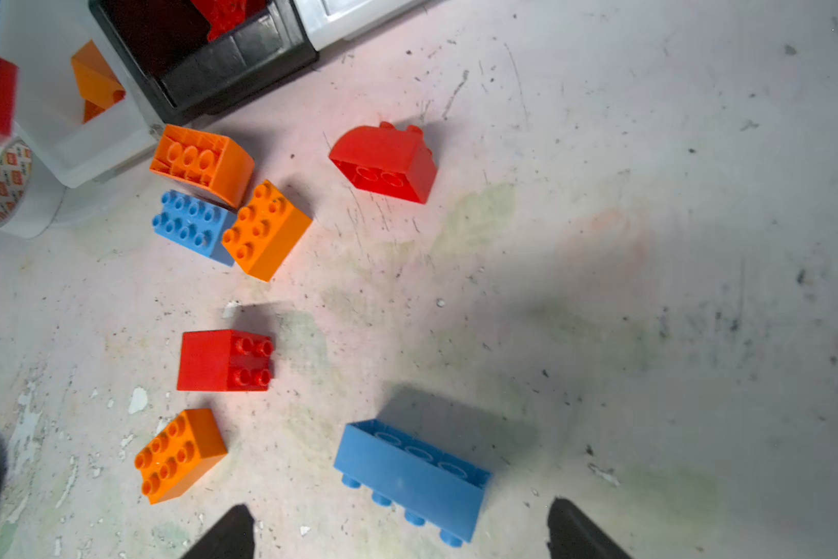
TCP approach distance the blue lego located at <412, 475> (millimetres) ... 36
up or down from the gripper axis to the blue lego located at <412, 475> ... down
